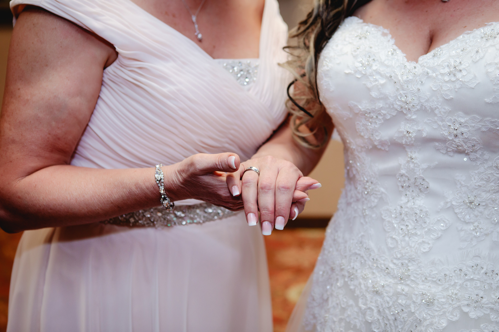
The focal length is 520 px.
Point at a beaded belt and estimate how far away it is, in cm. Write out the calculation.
Position in the image: (172, 216)
Edge pixels: (102, 222), (235, 212)
Size in pixels = √((235 - 102)² + (222 - 212)²) = 133 px
True size ≈ 18.0 cm
Depth = focal length × true size / size in pixels = 520 × 18.0 / 133 = 70.4 cm
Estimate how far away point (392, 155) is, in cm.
64.7
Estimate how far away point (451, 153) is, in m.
0.60
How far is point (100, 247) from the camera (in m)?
0.68
